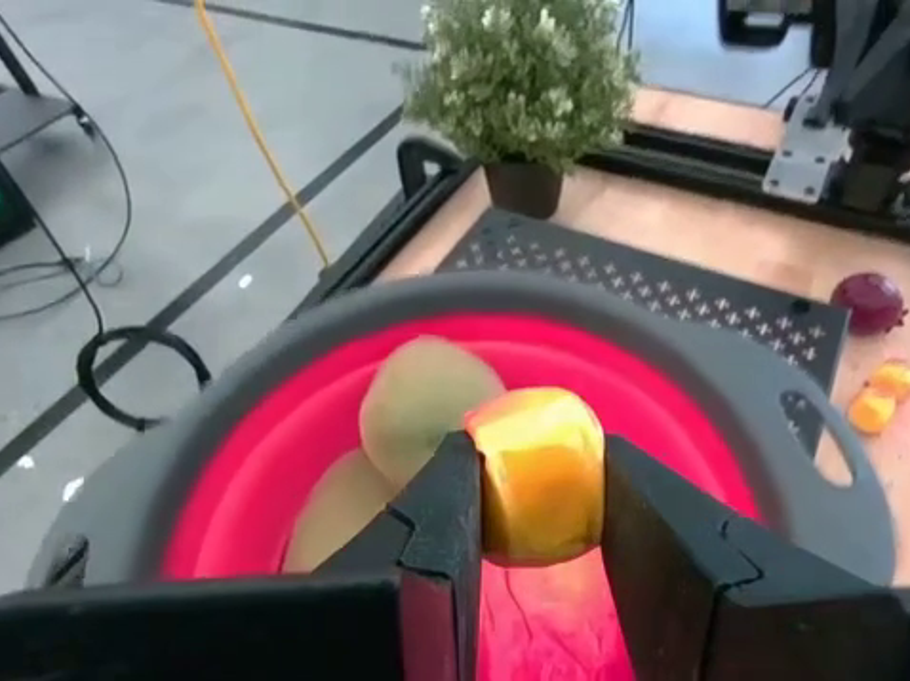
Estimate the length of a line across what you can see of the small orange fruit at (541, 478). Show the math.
Real span ~ 2.8 cm
Endpoints: (528, 389), (555, 564)
Span in pixels = sqrt((555 - 528)**2 + (564 - 389)**2) = 177 px
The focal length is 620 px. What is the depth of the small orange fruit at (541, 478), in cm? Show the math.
Distance = focal length * real span / span in pixels = 620 * 2.8 / 177 = 9.8 cm
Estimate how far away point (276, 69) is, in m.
3.102
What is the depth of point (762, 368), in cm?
20.1
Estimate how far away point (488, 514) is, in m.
0.075
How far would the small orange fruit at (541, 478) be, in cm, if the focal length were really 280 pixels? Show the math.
Distance = focal length * real span / span in pixels = 280 * 2.8 / 177 = 4.4 cm
